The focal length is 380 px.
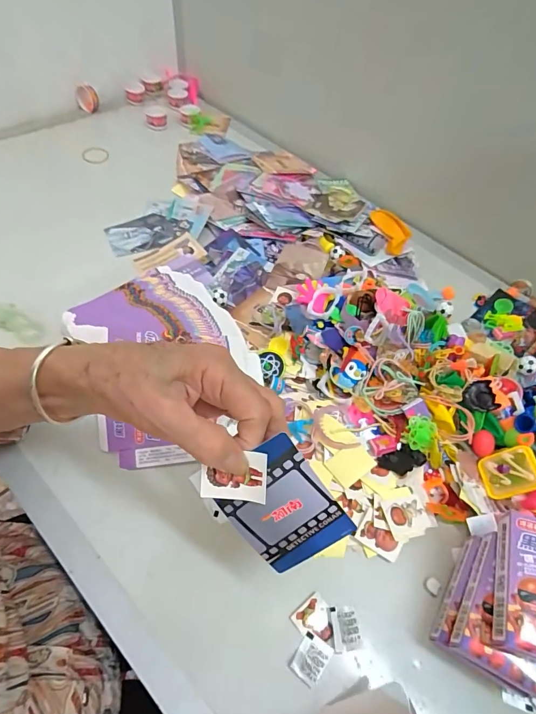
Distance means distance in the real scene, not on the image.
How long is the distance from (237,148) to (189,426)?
65.4 centimetres

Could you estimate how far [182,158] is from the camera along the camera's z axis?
0.679 m

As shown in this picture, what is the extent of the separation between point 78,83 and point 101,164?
180mm

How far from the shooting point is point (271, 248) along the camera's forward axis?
547 mm

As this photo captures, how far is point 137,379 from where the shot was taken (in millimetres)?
203

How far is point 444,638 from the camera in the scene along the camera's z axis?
10.17 inches

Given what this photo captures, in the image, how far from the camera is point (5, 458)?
33.4 cm

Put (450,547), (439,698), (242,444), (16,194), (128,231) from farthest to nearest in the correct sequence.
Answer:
(16,194)
(128,231)
(450,547)
(439,698)
(242,444)

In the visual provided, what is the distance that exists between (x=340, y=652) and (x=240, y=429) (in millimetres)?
202

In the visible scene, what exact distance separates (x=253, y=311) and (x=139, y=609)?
0.333 m

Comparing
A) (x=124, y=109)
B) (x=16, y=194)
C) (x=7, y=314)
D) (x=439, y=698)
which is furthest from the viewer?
(x=124, y=109)

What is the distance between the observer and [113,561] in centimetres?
29.1

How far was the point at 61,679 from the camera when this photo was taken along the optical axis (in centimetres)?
25.5

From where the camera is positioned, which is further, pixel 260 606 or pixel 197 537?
pixel 197 537

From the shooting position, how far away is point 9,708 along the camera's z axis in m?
0.207

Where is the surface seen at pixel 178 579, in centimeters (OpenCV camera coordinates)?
(-7.4, 18.5, 28.8)

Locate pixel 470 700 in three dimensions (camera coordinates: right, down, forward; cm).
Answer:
(15.3, 26.0, 24.9)

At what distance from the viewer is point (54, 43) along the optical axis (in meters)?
0.740

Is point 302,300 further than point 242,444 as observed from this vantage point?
Yes

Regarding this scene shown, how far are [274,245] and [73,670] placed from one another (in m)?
0.512

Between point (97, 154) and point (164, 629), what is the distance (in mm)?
706

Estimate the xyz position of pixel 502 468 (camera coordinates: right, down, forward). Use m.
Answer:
(0.218, 0.107, 0.343)

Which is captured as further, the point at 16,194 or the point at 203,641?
the point at 16,194
